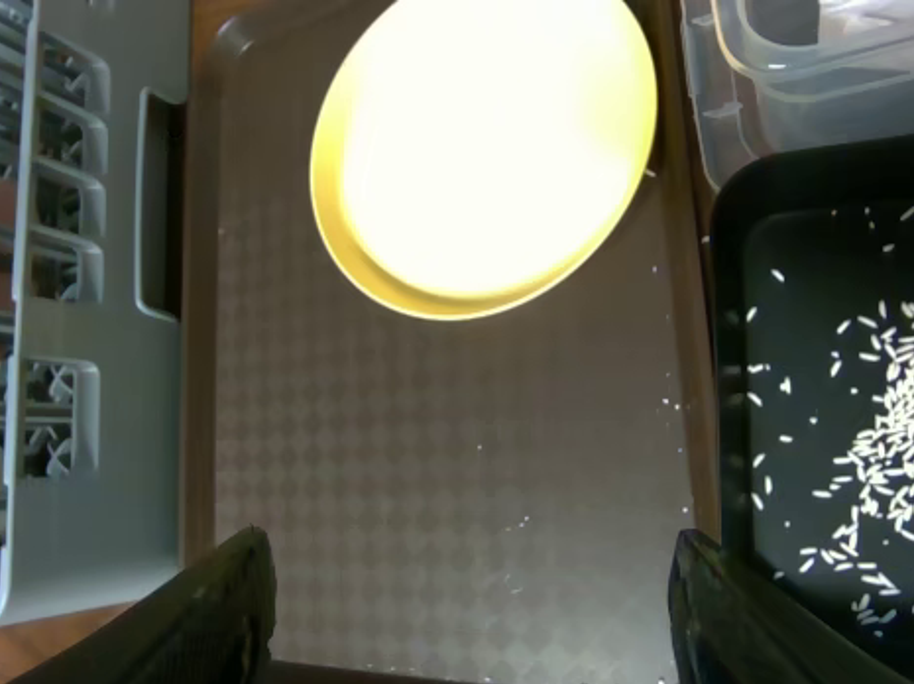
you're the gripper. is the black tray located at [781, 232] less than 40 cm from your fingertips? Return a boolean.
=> True
